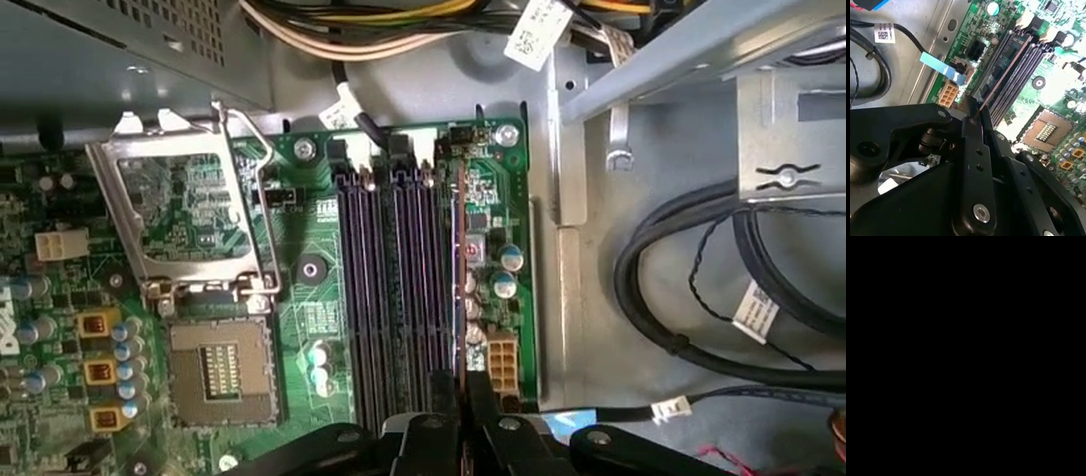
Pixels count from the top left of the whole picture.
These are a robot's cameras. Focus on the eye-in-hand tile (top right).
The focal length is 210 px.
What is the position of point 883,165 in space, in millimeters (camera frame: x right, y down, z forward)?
(-27, 15, 68)

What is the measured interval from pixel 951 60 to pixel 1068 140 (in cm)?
14.4

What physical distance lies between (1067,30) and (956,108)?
10.7cm

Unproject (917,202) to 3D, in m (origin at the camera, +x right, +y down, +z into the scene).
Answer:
(-0.016, 0.026, 0.065)

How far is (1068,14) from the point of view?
0.157 m

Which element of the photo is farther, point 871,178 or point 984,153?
point 984,153

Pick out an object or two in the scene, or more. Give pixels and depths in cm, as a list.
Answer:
- thin dark strip [1005,74]: 16.6 cm

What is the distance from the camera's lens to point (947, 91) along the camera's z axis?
17.1cm

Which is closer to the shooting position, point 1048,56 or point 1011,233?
point 1011,233

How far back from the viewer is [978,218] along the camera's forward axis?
6.1cm

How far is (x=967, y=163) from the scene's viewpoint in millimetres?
81

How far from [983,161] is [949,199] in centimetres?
2.2

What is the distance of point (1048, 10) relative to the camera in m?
0.154

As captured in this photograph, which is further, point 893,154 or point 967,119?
point 967,119

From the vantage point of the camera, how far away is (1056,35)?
0.146m

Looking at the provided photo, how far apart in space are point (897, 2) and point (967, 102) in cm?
9.2

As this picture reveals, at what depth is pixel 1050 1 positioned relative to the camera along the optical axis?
0.496ft

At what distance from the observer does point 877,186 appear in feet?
0.230
